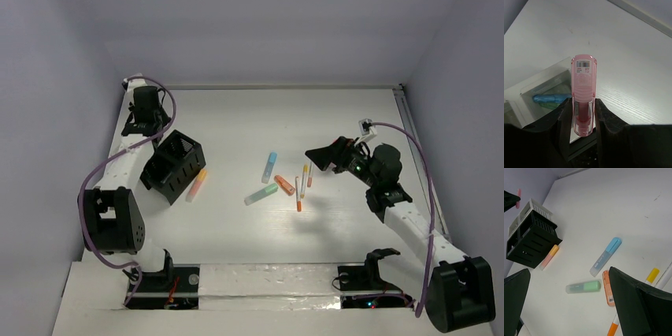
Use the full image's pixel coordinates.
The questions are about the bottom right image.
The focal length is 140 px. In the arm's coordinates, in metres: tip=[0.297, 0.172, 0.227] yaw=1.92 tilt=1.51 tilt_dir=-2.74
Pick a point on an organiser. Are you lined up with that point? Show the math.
Organiser: pixel (531, 243)
Spot straight below the gripper: (638, 306)
Offset right in the image ≈ -0.277 m
Offset up in the image ≈ 0.245 m
Image right, in the arm's axes = (cos(yaw), sin(yaw)) = (cos(1.92), sin(1.92)) = (-0.342, 0.940)
Image up, in the arm's axes = (-sin(yaw), cos(yaw)) = (-0.940, -0.342)
Move = offset right × image right + offset up × image up = -0.277 × (-0.342, 0.940) + 0.245 × (-0.940, -0.342) = (-0.136, -0.344) m
Goal = tip + move = (0.297, 0.172) + (-0.136, -0.344) = (0.161, -0.172) m
Distance to move = √((-0.136)² + (-0.344)²) = 0.370 m
Lined up (within 0.02 m)? 0.370 ≥ 0.02, so no
